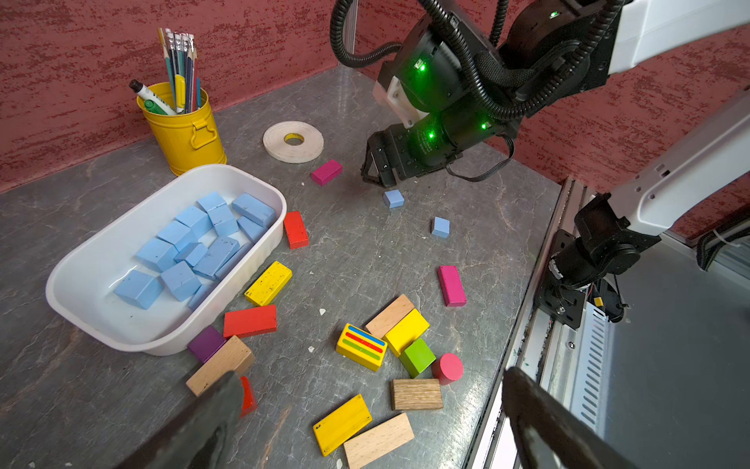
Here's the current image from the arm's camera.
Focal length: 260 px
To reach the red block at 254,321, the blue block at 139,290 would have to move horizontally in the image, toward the right.
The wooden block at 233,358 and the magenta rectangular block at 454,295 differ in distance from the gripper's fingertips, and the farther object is the magenta rectangular block.
